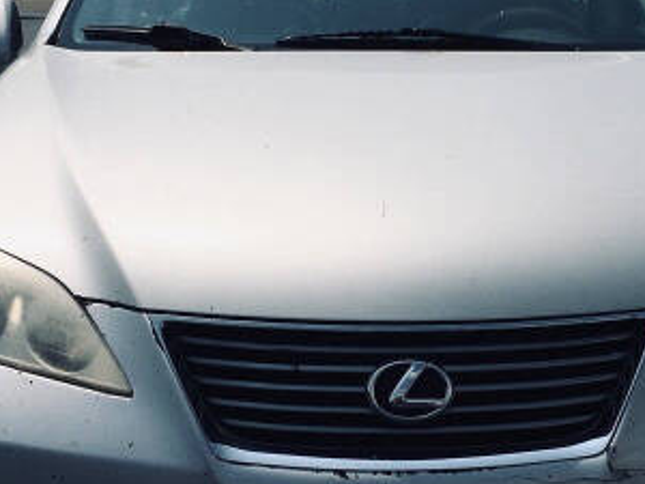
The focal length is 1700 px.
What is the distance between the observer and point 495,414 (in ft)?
8.14

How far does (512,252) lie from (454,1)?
61.4 inches

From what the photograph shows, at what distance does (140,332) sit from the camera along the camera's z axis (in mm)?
2548

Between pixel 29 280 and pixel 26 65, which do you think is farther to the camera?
pixel 26 65

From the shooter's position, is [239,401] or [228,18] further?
[228,18]

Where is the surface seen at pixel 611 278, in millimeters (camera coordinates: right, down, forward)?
(434, 55, 2544)

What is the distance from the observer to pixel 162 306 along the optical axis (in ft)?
8.38

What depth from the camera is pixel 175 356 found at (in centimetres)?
253

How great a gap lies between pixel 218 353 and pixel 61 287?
0.95 feet

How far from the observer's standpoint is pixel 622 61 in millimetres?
3581

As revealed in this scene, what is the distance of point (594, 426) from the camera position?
8.14ft

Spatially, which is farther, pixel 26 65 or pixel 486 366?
pixel 26 65

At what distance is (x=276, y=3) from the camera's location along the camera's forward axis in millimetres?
3986

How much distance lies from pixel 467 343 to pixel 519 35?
1.54m

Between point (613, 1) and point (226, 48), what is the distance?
0.93m

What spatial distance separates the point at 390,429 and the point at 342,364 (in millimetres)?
117

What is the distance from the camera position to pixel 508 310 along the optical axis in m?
2.49

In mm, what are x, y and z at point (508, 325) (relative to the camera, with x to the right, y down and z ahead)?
(273, 123, 2488)

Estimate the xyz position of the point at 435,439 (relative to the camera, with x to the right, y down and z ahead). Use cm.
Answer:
(16, 29, 247)

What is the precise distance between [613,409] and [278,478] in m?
0.50

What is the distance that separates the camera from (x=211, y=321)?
2.53 m
